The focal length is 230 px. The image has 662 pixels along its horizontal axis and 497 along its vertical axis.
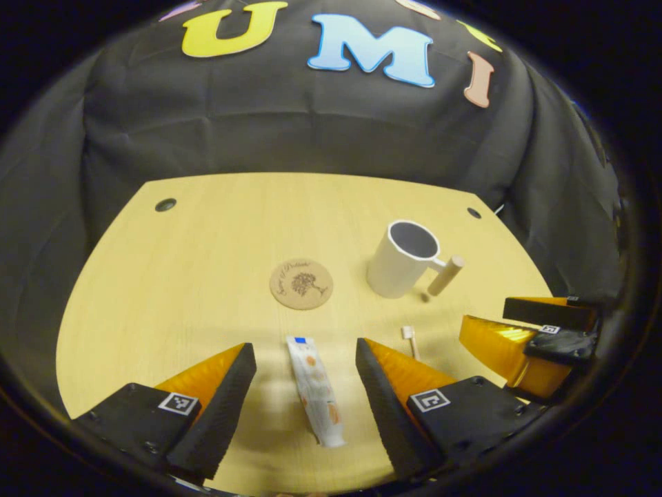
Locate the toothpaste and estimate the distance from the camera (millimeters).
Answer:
(316, 400), 199 millimeters

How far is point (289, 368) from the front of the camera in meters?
0.238

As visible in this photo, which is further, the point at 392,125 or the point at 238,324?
the point at 392,125

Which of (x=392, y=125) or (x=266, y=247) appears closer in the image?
(x=266, y=247)

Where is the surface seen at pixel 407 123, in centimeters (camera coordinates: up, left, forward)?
(49.5, -28.6, 61.7)

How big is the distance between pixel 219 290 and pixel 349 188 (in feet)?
1.499

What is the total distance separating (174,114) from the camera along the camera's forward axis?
437 millimetres

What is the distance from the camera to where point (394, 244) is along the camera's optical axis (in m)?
0.279

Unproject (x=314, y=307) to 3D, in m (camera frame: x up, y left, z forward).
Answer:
(-0.099, 0.023, 0.312)

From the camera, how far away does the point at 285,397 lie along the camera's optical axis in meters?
0.206

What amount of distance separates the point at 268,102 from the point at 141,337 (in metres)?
0.720

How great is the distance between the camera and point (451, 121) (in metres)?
0.617

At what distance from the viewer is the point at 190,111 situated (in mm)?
452

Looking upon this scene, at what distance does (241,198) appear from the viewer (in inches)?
18.76

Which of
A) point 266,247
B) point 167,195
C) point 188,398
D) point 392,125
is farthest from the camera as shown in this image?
point 392,125

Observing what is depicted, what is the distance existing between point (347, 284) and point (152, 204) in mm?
515

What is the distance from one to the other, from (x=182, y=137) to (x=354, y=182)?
1.945 feet

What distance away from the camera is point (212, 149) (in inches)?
22.23

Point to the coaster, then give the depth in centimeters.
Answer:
(301, 283), 33.6 centimeters

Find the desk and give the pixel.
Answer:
[194, 277]
